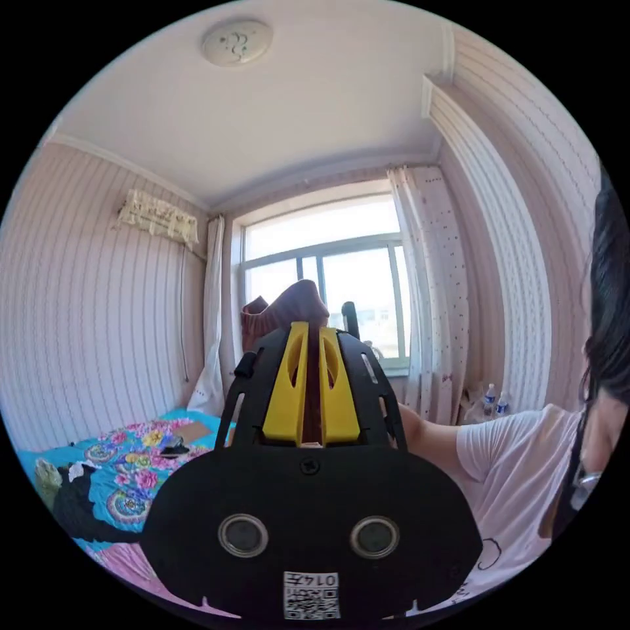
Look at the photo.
> how about the spot at pixel column 266, row 163, is it farther than 10 feet from the camera
Answer yes or no.
no
> I want to know how far the spot at pixel column 266, row 289 is from the camera. (Unit: feet) Reply in plain English.
In this image, the depth of the spot at pixel column 266, row 289 is roughly 7.1 feet.
> depth of the spot at pixel column 243, row 296
(Unit: feet) Reply in plain English.
The spot at pixel column 243, row 296 is at a depth of 7.2 feet.
> Which sits closer to the camera, the spot at pixel column 356, row 398 or the spot at pixel column 237, row 357, in this frame? Reply in plain English.
For the spot at pixel column 356, row 398 versus the spot at pixel column 237, row 357, closer to the camera is the spot at pixel column 356, row 398.
> Depth reading at the spot at pixel column 183, row 237 (feet)? Reply in plain English.
From the lens, the spot at pixel column 183, row 237 is about 5.4 feet away.
> Compute the depth of the spot at pixel column 189, row 248 in camera coordinates. (Unit: feet) Reply in plain English.
Relative to the camera, the spot at pixel column 189, row 248 sits at a depth of 5.9 feet.
